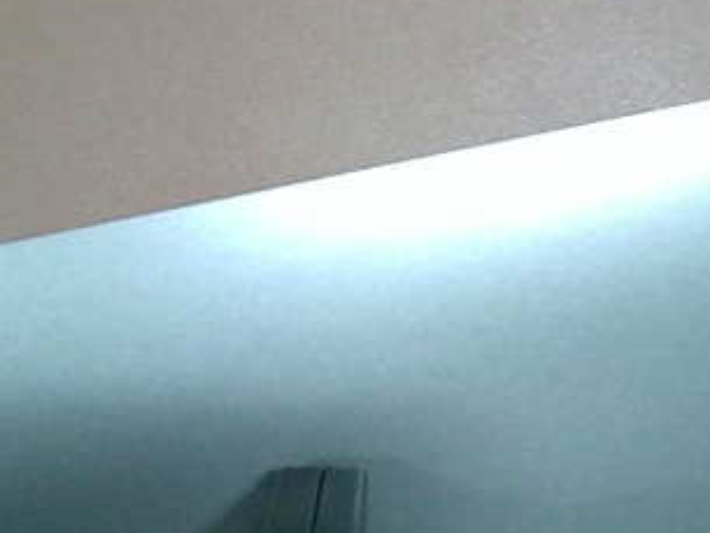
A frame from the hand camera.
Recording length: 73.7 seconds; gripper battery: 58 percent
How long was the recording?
The recording was 73.7 seconds long.
Can you measure the spot at (557,357) to the surface at (52,531), in cm?
about 11.1 cm
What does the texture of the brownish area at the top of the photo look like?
It looks fine and speckled, with a slightly grainy appearance.
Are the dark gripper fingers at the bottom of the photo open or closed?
They look closed, with only a thin dark line between them.
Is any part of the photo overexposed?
Yes, a bright patch just below the slanted edge is washed out to white.
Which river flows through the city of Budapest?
The Danube
